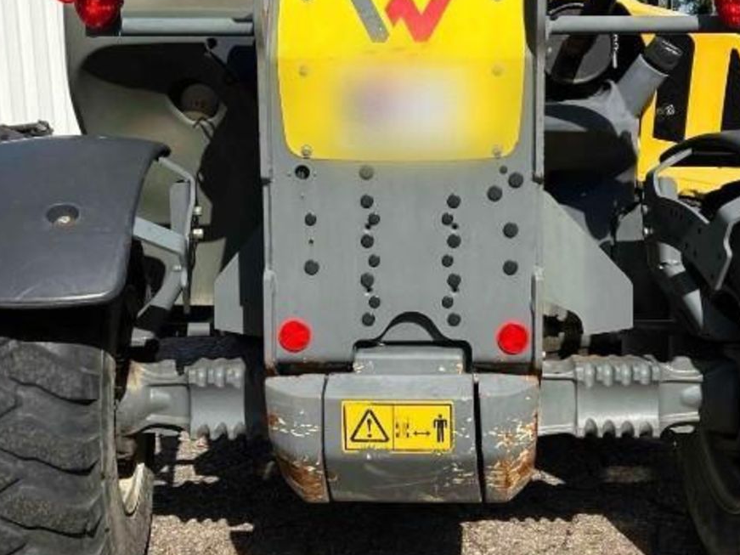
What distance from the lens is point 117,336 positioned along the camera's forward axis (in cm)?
294

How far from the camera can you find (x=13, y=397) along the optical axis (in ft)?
8.92

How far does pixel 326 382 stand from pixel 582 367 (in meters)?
0.69

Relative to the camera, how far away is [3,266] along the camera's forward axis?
102 inches

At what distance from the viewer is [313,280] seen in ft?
8.92

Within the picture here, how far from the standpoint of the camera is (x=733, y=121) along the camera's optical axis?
5.09 meters

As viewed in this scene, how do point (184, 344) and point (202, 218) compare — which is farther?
point (184, 344)

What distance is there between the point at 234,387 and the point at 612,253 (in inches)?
53.0

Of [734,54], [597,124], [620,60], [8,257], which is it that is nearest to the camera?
[8,257]

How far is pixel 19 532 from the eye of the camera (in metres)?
2.74

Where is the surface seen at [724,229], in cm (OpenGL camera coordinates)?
(88, 12, -274)

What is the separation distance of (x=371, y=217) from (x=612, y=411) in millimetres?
824

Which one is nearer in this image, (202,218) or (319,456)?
(319,456)

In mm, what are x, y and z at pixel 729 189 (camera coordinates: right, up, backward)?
(984, 242, -2998)

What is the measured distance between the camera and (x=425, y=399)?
2593 millimetres

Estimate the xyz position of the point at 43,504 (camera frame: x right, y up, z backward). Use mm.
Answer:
(-761, -529, -2730)

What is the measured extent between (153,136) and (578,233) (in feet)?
4.57

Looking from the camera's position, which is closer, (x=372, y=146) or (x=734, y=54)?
(x=372, y=146)

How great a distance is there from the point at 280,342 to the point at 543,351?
0.67 m

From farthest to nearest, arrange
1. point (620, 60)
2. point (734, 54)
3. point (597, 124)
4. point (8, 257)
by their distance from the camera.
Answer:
point (734, 54) > point (620, 60) > point (597, 124) > point (8, 257)

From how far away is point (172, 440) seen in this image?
14.2ft

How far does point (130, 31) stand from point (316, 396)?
105 cm

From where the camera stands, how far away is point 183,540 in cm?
351
